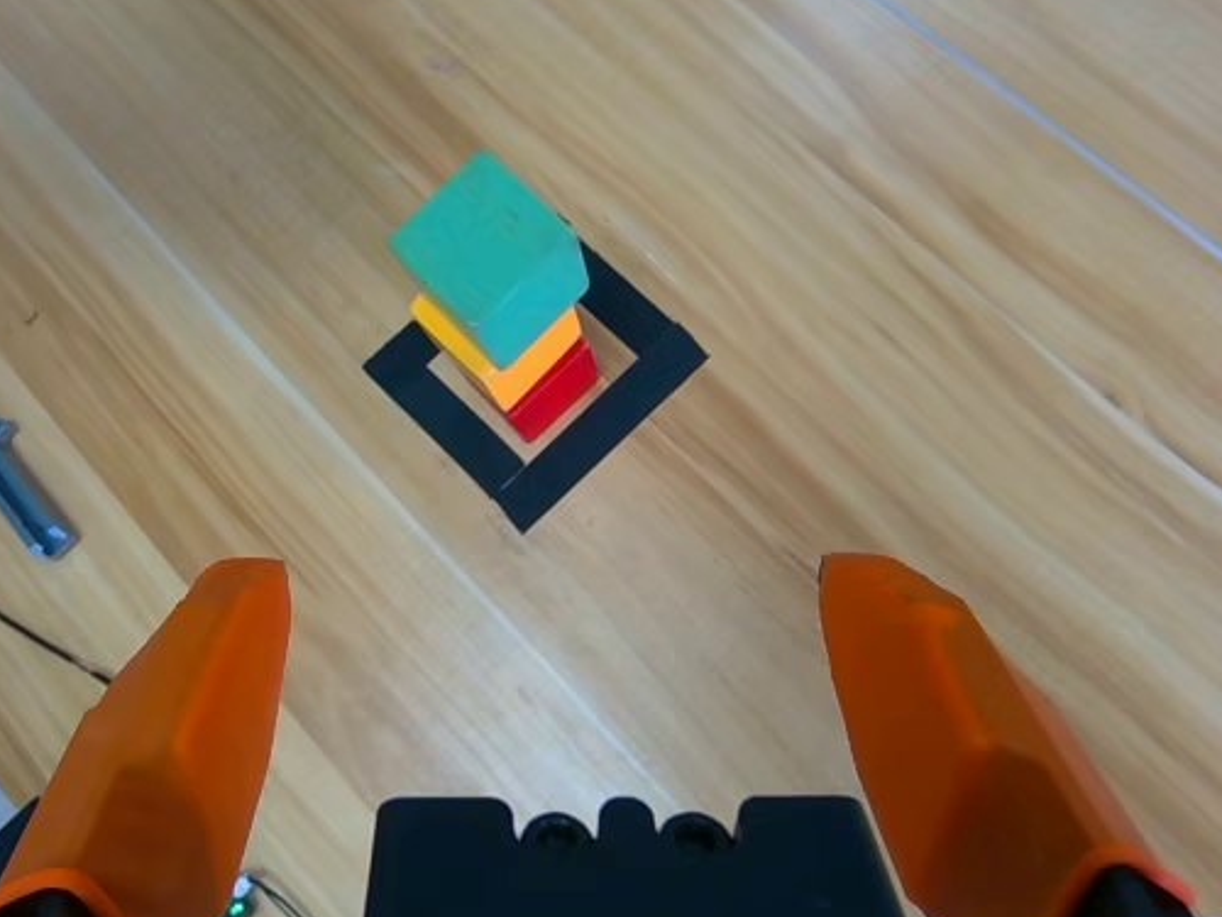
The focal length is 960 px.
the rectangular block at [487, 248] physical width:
5.1 cm.
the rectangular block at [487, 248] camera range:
27.4 cm.
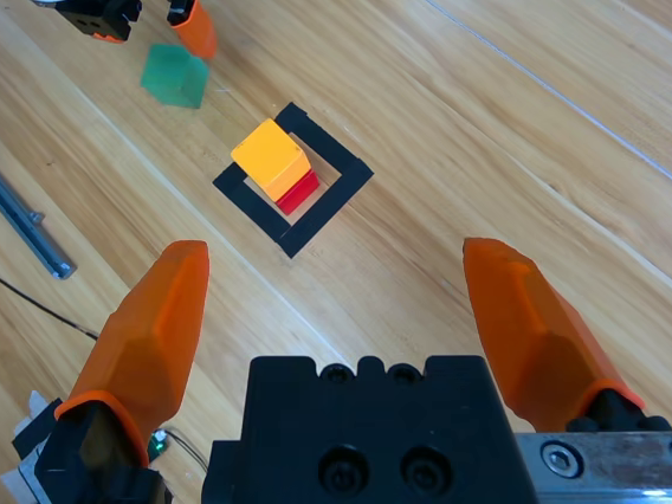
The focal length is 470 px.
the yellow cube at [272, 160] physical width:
4.7 cm.
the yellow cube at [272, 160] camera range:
32.8 cm.
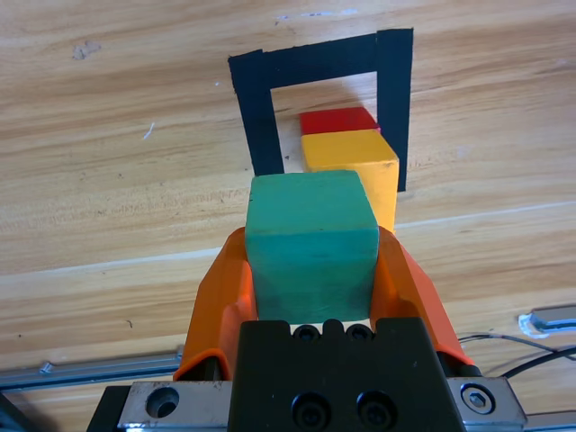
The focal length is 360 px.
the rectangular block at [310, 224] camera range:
10.9 cm.
